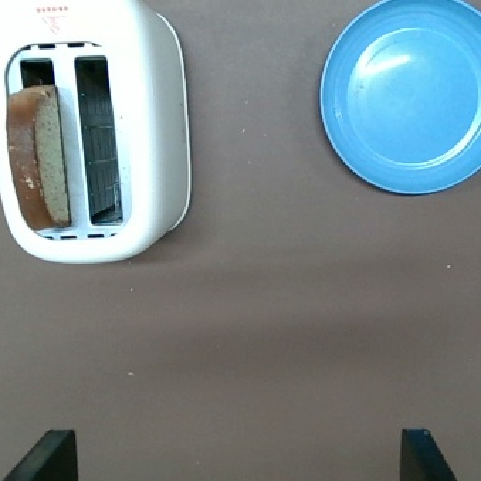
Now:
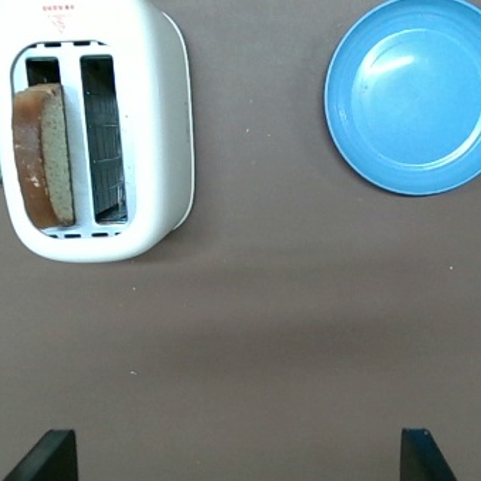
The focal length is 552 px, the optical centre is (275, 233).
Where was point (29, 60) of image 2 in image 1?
[23, 61]
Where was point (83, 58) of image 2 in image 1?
[77, 60]
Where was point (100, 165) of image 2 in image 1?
[95, 166]
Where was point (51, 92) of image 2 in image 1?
[46, 94]
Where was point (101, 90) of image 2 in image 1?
[96, 91]
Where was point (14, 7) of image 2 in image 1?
[9, 9]
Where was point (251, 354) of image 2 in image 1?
[249, 354]
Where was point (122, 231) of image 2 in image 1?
[118, 232]
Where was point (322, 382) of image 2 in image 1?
[321, 382]
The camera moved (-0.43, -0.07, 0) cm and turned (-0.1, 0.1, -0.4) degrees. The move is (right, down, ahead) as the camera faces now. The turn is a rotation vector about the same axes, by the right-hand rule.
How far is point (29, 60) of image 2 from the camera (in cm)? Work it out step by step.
Match in image 1: (23, 61)
Lens distortion: small
Corrected for the turn = (23, 61) rotated by (0.1, -0.1, 0.4) degrees = (23, 58)
Disparity in x = 23 − 29 = -6 px, too small to triangulate
Depth by eye ≈ 41.4 cm
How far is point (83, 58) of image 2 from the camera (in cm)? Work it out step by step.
Match in image 1: (77, 60)
Lens distortion: small
Corrected for the turn = (77, 60) rotated by (0.1, -0.1, 0.4) degrees = (77, 57)
Disparity in x = 77 − 83 = -6 px, too small to triangulate
Depth by eye ≈ 41.6 cm
